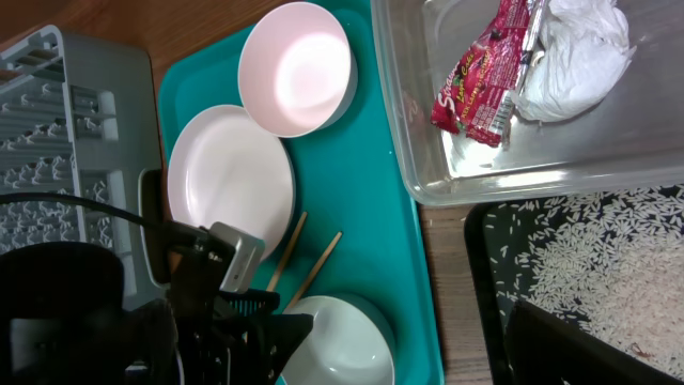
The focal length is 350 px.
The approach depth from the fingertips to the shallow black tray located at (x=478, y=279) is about 0.164 m.
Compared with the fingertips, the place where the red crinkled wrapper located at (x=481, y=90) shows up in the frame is higher.
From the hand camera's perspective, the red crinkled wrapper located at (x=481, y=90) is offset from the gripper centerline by 0.031 m up.
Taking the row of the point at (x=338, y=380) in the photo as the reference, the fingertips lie above it.
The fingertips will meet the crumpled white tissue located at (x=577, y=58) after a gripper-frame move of 0.153 m right, 0.057 m up and 0.167 m forward.
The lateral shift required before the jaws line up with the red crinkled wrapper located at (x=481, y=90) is 0.108 m right.
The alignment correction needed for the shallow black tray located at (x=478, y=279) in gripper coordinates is 0.117 m right and 0.119 m down.
